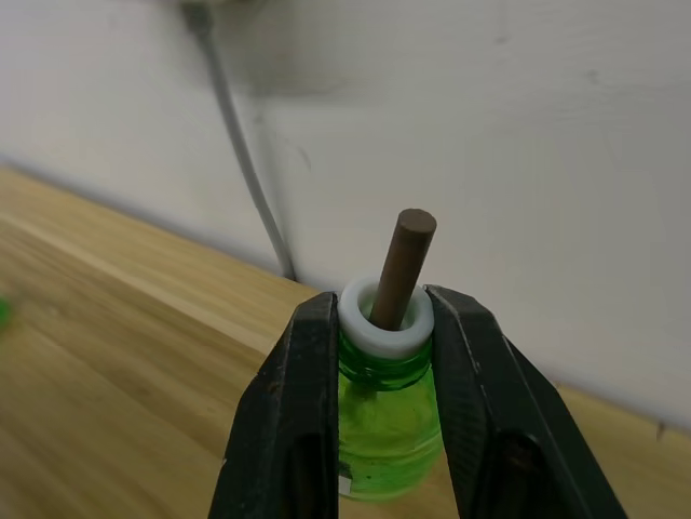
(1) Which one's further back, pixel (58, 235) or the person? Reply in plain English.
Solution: There isn't a person in this view.
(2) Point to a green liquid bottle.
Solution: (384, 416)
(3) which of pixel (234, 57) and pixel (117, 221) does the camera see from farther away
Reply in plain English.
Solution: Pixel (117, 221) is the more distant one.
